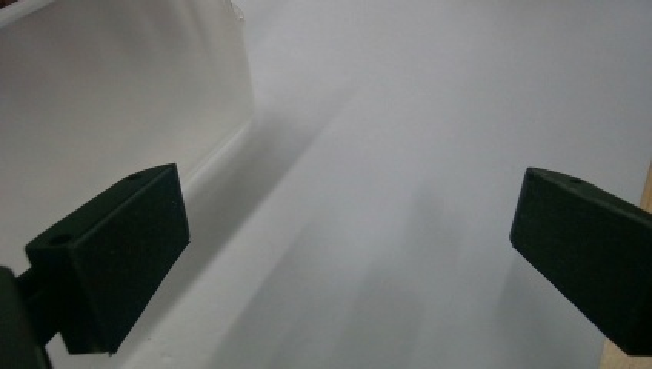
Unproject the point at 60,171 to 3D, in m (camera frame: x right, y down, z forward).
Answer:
(-0.081, -0.004, 0.102)

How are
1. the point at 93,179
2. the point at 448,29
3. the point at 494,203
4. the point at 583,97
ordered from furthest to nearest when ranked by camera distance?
1. the point at 448,29
2. the point at 583,97
3. the point at 494,203
4. the point at 93,179

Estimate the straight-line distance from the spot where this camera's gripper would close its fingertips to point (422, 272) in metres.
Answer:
0.042

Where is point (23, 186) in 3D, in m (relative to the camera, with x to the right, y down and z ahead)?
(-0.086, 0.001, 0.094)

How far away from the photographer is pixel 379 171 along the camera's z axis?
6.14 inches

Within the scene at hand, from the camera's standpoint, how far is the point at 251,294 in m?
0.128

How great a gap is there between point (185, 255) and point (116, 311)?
80mm

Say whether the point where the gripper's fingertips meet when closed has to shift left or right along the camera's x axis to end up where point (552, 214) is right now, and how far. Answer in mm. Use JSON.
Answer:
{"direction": "right", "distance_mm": 44}

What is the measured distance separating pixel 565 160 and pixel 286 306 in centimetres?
14.1

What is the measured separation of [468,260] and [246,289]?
0.087 m

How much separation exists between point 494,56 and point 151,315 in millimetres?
221

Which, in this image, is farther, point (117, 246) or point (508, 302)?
point (508, 302)

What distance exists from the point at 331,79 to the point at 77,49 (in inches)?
5.06

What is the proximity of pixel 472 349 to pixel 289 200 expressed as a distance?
9.0 cm

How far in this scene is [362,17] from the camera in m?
0.226

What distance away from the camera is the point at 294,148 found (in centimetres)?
16.7

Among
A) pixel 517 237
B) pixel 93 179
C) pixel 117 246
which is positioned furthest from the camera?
pixel 93 179

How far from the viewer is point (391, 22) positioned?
0.725 feet

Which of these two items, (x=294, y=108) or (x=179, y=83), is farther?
(x=294, y=108)

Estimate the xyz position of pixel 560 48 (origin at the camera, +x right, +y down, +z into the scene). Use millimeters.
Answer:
(141, -81, 197)

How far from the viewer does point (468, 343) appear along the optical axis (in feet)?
0.371

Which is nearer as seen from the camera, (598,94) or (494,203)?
(494,203)

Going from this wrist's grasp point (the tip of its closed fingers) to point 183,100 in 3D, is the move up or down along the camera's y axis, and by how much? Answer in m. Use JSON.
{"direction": "up", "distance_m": 0.039}

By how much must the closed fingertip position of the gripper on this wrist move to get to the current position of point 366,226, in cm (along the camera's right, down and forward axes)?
(0.7, 1.1, 2.8)

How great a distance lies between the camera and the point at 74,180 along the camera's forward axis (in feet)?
0.351

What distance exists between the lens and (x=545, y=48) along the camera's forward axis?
0.648 feet

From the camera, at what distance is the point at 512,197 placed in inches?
5.67
